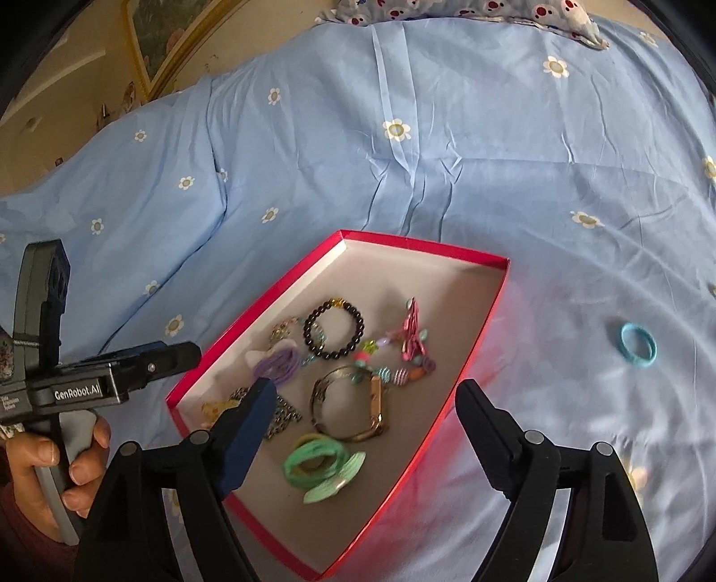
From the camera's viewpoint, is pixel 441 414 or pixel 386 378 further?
pixel 386 378

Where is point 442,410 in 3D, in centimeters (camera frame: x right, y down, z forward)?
(4.5, 5.8, 14.4)

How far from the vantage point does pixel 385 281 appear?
0.280 m

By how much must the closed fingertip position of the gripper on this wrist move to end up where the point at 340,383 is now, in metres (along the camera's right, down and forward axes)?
(-0.019, 0.022, 0.077)

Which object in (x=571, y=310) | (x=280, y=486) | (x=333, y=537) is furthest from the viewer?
(x=571, y=310)

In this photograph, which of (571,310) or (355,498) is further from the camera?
(571,310)

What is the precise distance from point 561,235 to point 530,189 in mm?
114

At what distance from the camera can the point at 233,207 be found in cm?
65.7

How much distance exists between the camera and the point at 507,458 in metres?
0.063

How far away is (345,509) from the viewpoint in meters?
0.133

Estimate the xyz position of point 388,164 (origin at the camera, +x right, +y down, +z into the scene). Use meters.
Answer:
(0.042, -0.240, 0.417)

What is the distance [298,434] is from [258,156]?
0.631 meters

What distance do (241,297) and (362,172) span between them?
29.1cm

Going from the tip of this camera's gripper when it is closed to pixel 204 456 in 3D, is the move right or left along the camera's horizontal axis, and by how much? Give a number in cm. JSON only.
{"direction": "left", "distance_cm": 4.8}

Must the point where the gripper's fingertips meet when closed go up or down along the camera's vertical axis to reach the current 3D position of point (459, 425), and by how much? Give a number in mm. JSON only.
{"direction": "down", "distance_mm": 39}

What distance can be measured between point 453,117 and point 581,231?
10.69 inches

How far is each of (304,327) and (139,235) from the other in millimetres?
612

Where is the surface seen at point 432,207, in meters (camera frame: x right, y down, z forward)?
(0.097, -0.140, 0.361)

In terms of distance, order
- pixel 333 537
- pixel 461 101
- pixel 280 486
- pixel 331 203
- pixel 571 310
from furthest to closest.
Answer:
pixel 331 203 > pixel 461 101 > pixel 571 310 > pixel 280 486 > pixel 333 537

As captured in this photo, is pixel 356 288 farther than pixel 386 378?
Yes

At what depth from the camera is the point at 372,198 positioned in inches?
17.04

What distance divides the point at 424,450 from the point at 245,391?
15.7cm

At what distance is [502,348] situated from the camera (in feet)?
0.624

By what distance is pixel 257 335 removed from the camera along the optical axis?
27.0 cm

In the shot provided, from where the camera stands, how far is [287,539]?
0.402ft

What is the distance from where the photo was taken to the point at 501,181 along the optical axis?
1.102ft

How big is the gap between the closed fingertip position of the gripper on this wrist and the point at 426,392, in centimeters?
7.2
